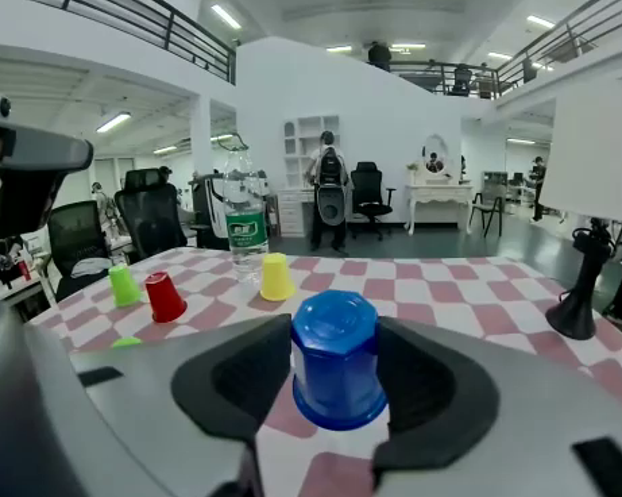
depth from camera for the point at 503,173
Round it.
4.0m
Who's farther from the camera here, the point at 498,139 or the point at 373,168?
The point at 498,139
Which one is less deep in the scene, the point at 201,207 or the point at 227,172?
The point at 227,172
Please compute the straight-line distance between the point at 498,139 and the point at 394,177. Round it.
4.3m
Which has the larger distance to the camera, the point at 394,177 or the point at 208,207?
The point at 394,177
